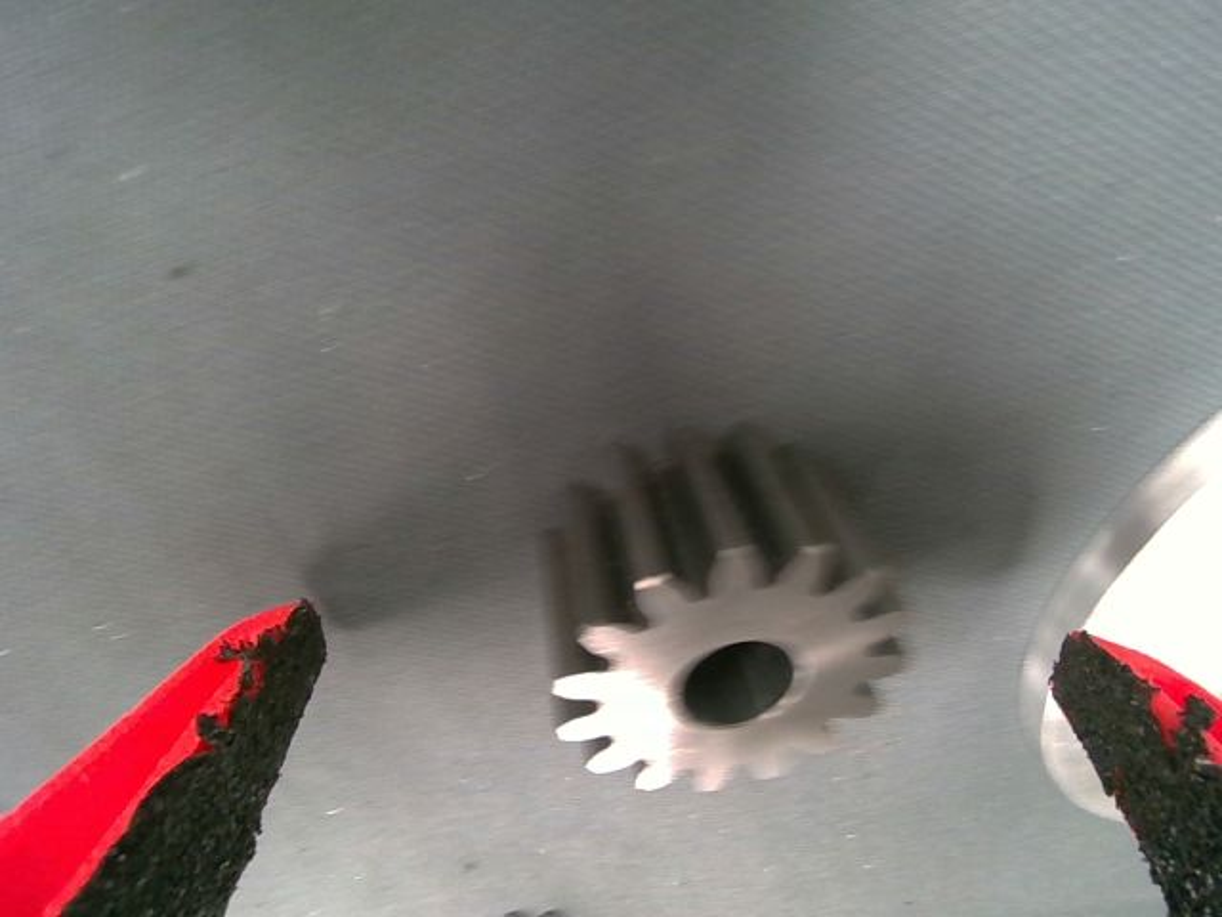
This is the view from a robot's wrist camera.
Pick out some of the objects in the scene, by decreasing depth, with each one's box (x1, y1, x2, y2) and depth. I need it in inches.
1. round white metal object: [1020, 415, 1222, 820]; 4.4 in
2. metal gear: [548, 428, 901, 791]; 3.1 in

